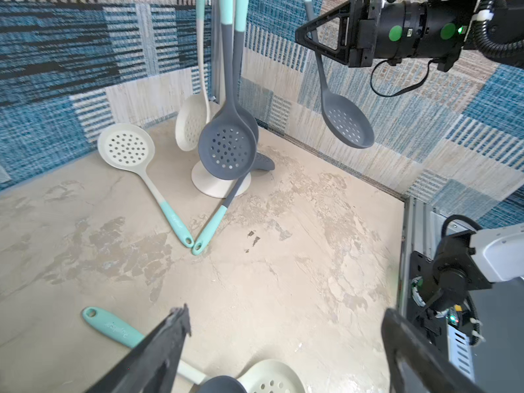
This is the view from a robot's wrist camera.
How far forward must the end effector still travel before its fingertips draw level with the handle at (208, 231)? Roughly 28.0 cm
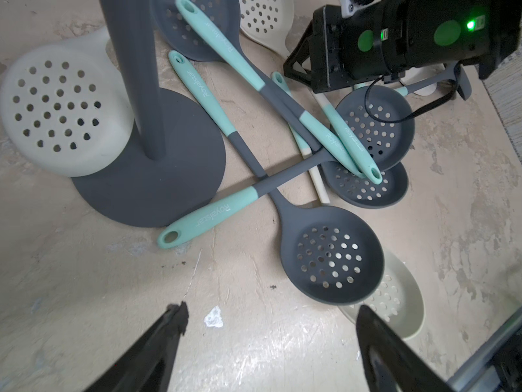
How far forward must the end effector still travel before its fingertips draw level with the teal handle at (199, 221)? Roughly 10.9 cm
